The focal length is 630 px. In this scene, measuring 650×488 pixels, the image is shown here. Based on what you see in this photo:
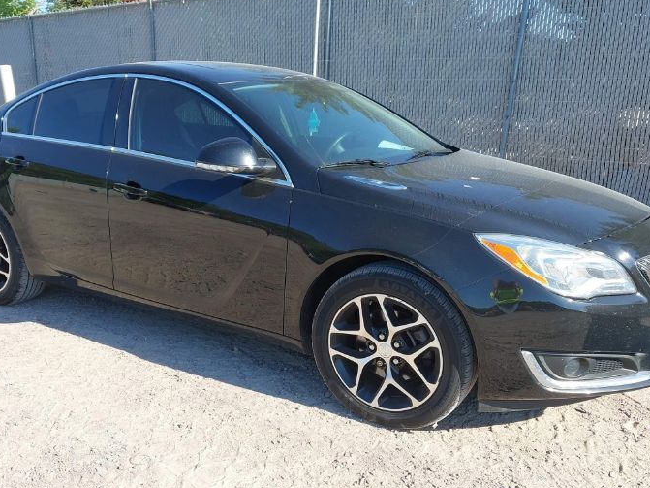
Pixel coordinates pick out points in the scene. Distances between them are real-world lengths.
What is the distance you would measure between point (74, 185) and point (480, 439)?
273 cm

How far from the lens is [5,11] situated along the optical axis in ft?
97.5

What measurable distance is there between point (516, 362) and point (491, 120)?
19.1ft

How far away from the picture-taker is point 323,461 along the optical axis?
2.67 metres

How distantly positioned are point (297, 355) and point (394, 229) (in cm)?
127

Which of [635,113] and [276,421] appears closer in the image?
[276,421]

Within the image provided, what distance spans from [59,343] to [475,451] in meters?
2.52

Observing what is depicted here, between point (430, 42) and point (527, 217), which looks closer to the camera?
point (527, 217)

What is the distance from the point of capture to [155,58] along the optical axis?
11486 mm

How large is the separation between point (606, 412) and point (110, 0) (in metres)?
35.3

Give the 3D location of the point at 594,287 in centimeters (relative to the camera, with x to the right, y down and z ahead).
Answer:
(110, 18, 262)

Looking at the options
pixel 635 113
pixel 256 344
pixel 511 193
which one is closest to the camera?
pixel 511 193

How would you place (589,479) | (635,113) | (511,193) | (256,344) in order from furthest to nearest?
(635,113) > (256,344) > (511,193) > (589,479)

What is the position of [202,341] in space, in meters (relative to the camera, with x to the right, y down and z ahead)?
(-0.75, 0.60, 3.85)

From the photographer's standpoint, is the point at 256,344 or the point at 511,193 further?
the point at 256,344

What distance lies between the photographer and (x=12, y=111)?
173 inches

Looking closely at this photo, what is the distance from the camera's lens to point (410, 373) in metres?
2.88

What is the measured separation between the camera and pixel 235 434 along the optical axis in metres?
2.86

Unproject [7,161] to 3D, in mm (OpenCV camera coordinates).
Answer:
(-2132, -552, 4193)

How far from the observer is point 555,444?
9.32ft

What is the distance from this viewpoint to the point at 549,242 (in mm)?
2660

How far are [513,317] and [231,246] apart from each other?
143 cm

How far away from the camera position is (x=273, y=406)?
3118mm
